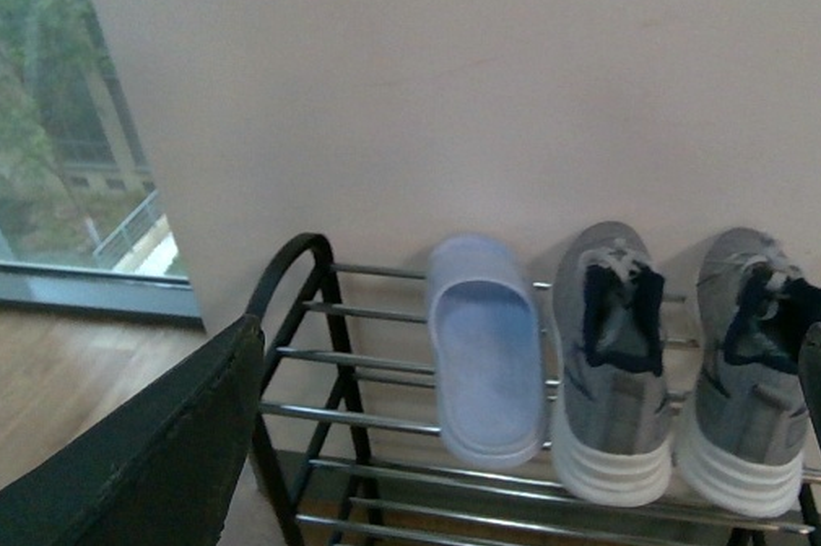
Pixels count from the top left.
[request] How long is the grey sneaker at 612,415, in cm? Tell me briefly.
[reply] The longest measurement of the grey sneaker at 612,415 is around 21.6 cm.
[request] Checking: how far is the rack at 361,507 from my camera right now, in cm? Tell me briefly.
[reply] Seen from the camera, the rack at 361,507 lies at a depth of 83.0 cm.
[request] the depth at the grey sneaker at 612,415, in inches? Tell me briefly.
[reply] The camera sees the grey sneaker at 612,415 at a depth of 16.5 in.
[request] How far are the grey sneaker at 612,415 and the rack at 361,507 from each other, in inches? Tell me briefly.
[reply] The distance from the grey sneaker at 612,415 to the rack at 361,507 is 21.3 in.
